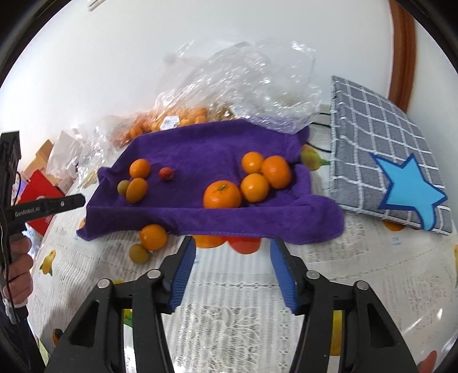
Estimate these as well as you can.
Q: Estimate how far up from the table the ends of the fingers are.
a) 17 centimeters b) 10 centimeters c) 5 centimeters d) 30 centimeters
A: c
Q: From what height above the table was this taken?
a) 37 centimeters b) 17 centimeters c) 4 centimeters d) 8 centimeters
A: b
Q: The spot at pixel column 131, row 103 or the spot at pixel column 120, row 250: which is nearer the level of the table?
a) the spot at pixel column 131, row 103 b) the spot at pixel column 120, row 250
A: b
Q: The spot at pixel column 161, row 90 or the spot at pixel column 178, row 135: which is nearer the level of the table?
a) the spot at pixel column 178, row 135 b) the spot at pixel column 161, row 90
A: a
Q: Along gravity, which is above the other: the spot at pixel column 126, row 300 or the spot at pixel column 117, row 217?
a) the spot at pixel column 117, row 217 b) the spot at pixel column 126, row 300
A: b
